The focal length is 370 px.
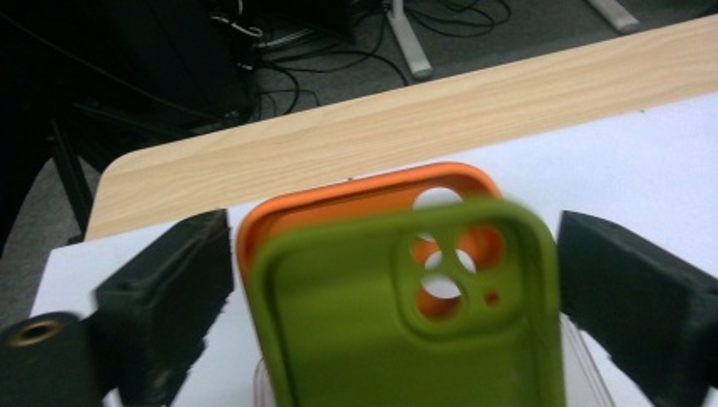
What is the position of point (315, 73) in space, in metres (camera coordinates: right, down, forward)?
(-0.163, -0.489, 1.384)

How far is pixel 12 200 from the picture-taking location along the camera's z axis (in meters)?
0.913

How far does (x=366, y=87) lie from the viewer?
1312 millimetres

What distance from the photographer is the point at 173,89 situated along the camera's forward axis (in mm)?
1112

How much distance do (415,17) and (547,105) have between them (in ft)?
4.473

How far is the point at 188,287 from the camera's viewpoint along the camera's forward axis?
0.072m

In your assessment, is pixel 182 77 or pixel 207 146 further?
pixel 182 77

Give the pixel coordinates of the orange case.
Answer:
[339, 202]

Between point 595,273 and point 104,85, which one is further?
point 104,85

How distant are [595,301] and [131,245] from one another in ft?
0.844

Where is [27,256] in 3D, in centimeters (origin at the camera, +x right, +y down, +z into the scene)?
(-107.2, 17.2, 118.1)

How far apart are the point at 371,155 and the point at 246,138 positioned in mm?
108

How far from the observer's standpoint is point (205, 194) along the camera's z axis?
283 millimetres

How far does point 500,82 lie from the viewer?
306 mm

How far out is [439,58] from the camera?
1.327 meters

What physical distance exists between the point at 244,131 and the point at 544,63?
0.858 feet

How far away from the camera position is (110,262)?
0.235 meters

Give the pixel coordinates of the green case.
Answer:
[407, 323]

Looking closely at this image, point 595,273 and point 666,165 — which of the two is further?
point 666,165
